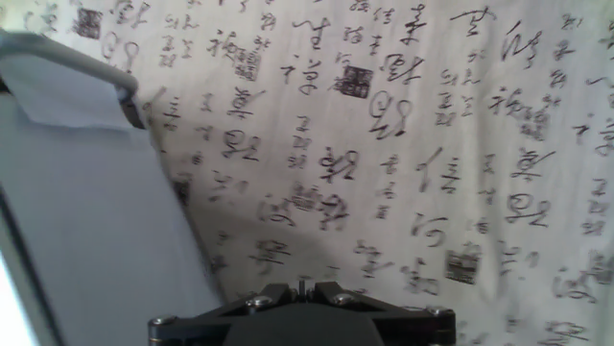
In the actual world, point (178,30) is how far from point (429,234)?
34.9 centimetres

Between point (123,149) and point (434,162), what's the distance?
30.0 centimetres

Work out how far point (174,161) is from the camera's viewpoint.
47.5 centimetres

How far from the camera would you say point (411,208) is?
45.2 centimetres

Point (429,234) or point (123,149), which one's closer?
point (123,149)

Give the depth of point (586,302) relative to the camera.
43.0 centimetres

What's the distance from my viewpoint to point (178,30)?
48.3 centimetres

